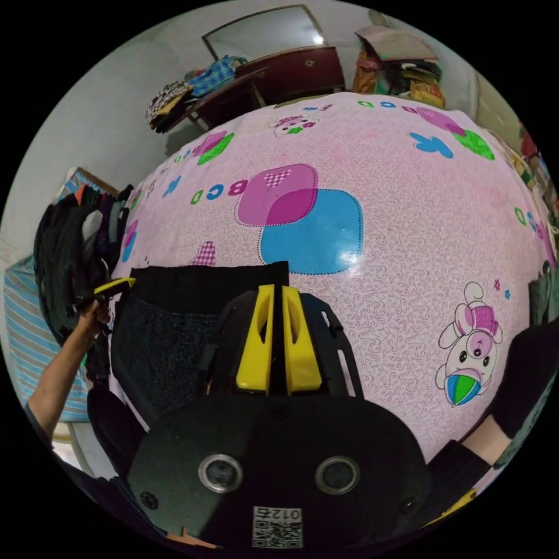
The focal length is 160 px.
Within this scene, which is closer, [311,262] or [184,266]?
[311,262]

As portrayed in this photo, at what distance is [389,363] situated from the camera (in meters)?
0.15

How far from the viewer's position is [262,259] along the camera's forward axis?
0.806 feet

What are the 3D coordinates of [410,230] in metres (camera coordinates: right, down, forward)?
(0.178, -0.073, 0.172)

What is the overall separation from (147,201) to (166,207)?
1.113ft

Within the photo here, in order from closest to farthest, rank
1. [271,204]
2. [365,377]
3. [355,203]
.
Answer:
[365,377] → [355,203] → [271,204]

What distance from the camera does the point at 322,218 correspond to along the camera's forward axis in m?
0.22

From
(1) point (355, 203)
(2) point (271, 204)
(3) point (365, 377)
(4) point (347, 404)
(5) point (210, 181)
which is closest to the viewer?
(4) point (347, 404)

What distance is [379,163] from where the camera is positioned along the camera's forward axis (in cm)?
20.8

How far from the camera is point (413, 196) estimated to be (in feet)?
0.58

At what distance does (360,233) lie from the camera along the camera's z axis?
7.80 inches

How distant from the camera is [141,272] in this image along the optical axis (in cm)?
37.3

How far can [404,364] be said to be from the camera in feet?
0.47

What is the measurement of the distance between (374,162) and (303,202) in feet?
0.52

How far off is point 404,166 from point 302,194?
19.7cm

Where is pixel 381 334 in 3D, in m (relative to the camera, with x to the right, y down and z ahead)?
(0.119, 0.058, 0.164)

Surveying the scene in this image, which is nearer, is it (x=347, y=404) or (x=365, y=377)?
(x=347, y=404)

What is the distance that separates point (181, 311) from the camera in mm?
273

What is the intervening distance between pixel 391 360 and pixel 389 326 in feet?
0.13

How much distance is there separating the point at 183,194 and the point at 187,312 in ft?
1.25

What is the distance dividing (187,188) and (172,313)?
384mm

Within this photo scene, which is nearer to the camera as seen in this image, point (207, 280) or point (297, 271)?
point (297, 271)

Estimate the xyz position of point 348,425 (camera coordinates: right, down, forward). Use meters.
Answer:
(0.023, 0.047, 0.040)
